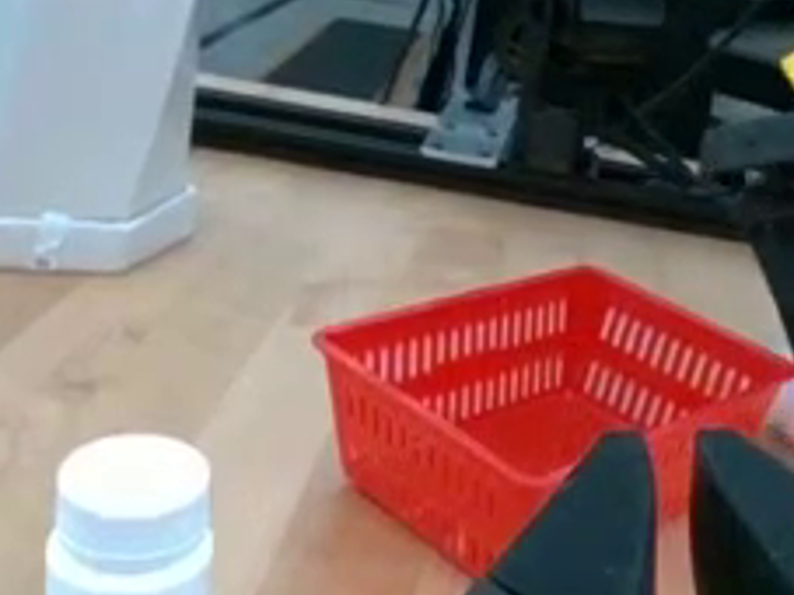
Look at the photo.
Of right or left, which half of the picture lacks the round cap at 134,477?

right

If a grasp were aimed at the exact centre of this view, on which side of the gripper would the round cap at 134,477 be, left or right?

left

